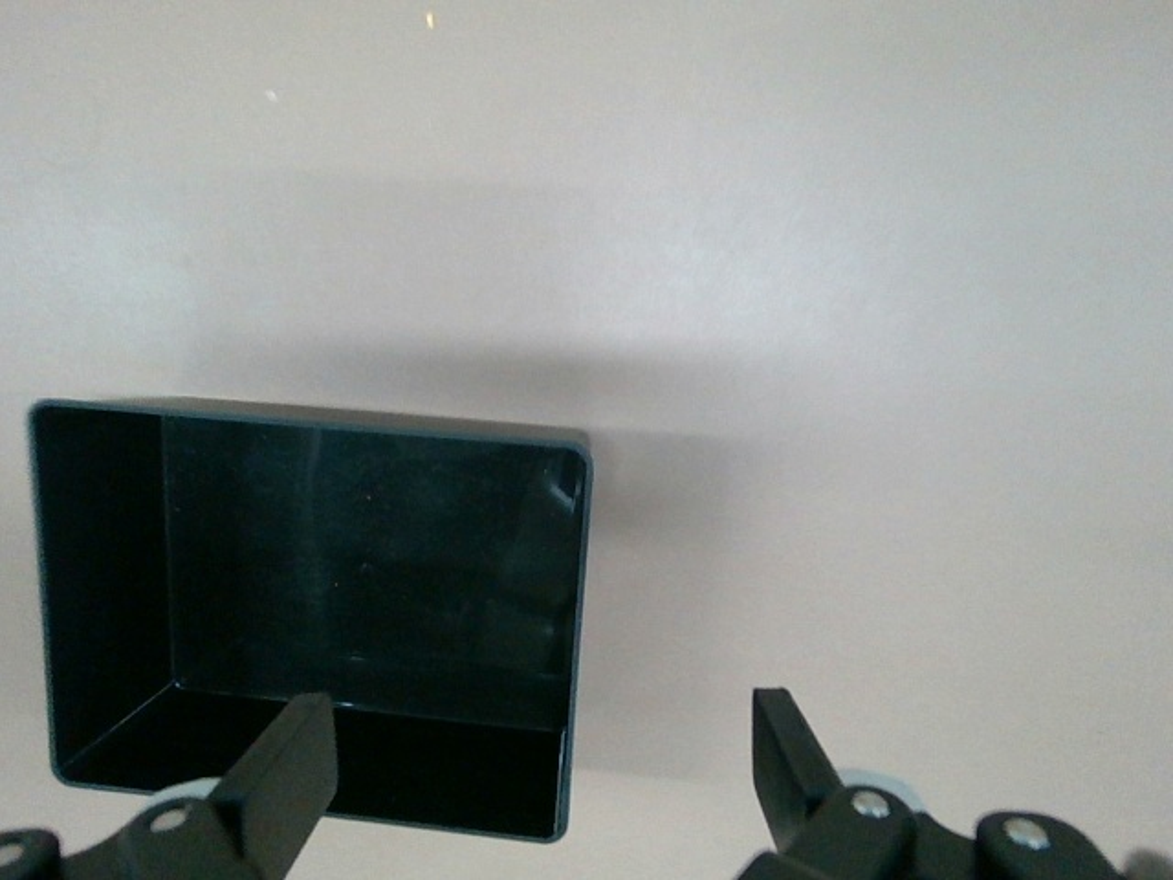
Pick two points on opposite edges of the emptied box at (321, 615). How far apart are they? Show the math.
Real span ≈ 33.4 cm
Edge pixels: (43, 594), (577, 636)
Span in pixels = sqrt((577 - 43)^2 + (636 - 594)^2) = 536 px
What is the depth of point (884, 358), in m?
0.45
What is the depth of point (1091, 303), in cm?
43.1
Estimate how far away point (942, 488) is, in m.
0.46
